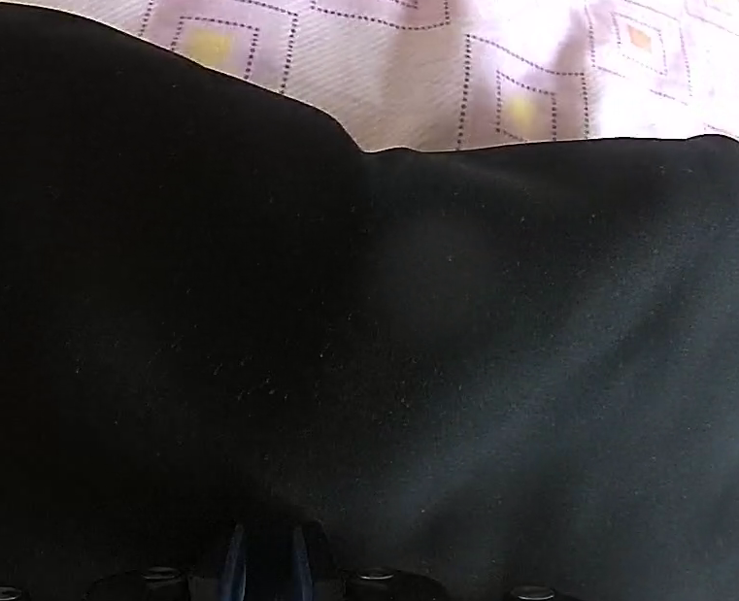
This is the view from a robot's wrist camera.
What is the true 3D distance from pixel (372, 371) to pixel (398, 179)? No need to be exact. roughly 4 centimetres
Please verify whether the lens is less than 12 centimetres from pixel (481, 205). no
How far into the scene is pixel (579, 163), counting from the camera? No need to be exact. roughly 17 centimetres
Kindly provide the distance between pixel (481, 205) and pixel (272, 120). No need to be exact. roughly 5 centimetres
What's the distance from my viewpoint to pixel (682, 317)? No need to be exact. roughly 16 centimetres
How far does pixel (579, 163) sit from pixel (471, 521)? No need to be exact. roughly 9 centimetres
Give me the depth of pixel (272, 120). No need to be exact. roughly 15 centimetres
